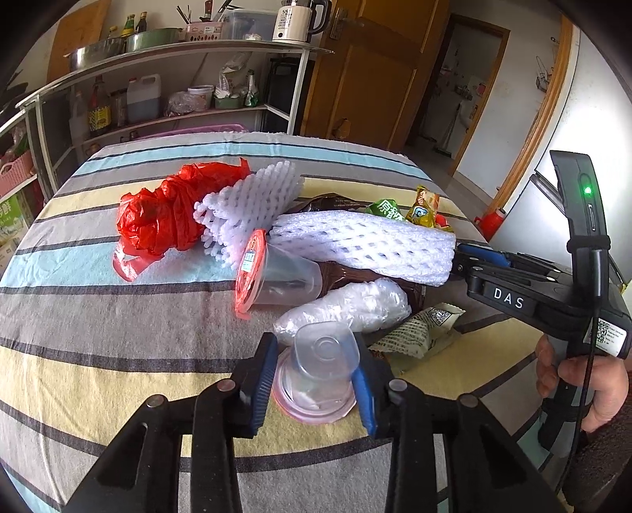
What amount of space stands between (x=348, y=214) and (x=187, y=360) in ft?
0.40

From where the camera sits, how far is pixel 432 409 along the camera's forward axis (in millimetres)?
65

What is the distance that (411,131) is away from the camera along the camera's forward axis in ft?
7.76

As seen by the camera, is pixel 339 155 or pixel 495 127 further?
pixel 495 127

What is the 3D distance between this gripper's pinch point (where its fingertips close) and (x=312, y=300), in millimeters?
23

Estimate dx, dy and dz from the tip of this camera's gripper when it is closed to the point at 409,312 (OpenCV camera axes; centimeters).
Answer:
(5.7, -1.3, 0.4)

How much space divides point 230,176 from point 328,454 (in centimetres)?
18.9

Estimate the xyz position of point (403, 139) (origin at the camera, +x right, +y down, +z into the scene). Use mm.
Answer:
(601, -911, 1354)

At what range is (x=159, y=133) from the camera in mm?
752

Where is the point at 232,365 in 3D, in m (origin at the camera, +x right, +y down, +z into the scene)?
(-0.042, 0.046, 0.114)

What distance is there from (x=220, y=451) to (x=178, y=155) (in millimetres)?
325

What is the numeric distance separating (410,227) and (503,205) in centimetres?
127.6

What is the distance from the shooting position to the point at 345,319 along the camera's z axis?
4.83 inches

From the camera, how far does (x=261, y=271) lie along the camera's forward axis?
0.374ft

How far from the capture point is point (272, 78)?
900 millimetres

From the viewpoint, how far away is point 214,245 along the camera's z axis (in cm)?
14.9

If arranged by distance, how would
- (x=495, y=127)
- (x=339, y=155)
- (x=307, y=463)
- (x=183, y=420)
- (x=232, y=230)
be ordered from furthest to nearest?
(x=495, y=127), (x=339, y=155), (x=232, y=230), (x=307, y=463), (x=183, y=420)

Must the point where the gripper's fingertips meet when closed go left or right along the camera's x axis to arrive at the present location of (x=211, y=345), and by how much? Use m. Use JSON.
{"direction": "left", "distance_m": 0.054}

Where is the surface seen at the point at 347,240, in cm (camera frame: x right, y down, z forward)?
(1.9, -2.0, 13.4)

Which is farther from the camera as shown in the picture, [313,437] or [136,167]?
[136,167]

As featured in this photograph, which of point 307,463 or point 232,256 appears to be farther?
point 232,256

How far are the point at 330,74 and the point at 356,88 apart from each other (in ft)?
0.57

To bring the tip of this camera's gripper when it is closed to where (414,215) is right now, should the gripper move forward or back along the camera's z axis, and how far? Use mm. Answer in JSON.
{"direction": "forward", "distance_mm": 87}

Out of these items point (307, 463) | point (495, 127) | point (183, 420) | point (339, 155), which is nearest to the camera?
point (183, 420)

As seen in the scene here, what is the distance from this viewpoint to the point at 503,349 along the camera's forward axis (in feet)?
0.50

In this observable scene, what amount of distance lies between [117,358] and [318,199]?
181 mm

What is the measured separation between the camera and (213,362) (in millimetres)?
112
